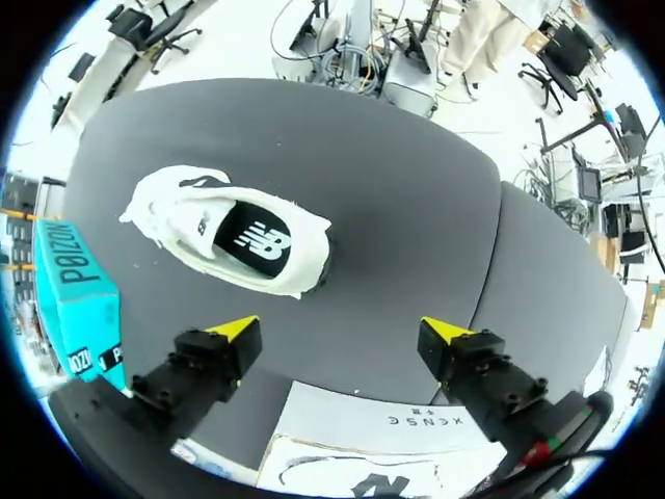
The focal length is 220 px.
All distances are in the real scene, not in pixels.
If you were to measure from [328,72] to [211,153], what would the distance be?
0.912 m

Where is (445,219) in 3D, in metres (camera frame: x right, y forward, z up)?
(0.135, 0.249, 0.030)

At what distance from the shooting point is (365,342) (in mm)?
243

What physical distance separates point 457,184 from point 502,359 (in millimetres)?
251

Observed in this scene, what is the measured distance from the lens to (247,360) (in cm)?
8.3

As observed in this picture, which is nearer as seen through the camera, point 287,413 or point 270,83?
point 287,413

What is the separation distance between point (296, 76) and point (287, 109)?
820 millimetres

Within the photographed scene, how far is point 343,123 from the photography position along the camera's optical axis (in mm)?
253

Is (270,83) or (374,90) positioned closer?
(270,83)

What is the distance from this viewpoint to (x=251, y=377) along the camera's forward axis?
24.1cm

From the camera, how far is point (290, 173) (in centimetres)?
25.0

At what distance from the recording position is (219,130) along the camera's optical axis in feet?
0.828

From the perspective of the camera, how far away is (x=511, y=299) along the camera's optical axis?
0.245 m

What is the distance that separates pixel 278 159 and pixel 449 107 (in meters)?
1.327

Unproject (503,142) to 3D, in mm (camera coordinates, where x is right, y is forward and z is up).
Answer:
(1124, 1043, 685)

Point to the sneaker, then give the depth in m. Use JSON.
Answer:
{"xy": [234, 239], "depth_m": 0.207}

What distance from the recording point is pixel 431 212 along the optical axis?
249 mm
